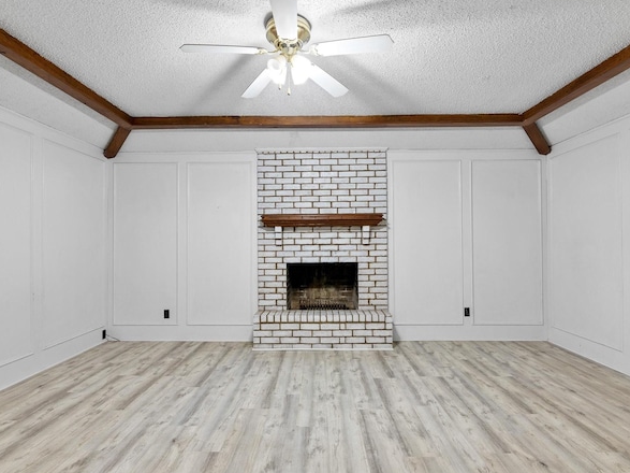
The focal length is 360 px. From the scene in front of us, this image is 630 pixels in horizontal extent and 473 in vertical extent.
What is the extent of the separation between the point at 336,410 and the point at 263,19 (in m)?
2.53

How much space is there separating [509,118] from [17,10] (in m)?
4.16

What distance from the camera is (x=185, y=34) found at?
236 centimetres

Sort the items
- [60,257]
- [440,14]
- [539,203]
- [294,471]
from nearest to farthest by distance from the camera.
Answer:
[294,471] < [440,14] < [60,257] < [539,203]

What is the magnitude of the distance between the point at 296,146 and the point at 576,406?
3.55 metres

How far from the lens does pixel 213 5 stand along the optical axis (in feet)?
6.78

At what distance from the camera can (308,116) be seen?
386 cm

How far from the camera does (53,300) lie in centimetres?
347

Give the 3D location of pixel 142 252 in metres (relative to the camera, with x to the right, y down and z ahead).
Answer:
(-2.09, 0.19, 4.37)

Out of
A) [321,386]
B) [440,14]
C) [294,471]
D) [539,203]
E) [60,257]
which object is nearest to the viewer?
[294,471]

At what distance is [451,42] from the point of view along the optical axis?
8.05 feet

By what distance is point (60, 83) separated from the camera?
284 centimetres

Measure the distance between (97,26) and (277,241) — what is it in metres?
2.68

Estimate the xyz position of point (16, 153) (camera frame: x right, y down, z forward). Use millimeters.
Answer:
(-2534, -705, 3077)

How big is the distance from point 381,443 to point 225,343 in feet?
8.52

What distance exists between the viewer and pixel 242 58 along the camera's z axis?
2658 millimetres

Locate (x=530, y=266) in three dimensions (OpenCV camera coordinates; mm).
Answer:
(2551, 351, 4296)

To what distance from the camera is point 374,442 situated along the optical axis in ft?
6.69

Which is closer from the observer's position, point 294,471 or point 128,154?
point 294,471

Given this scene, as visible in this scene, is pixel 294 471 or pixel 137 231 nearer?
pixel 294 471

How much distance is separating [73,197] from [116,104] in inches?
42.6

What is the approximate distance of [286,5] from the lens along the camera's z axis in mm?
1721

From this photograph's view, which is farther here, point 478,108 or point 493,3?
point 478,108
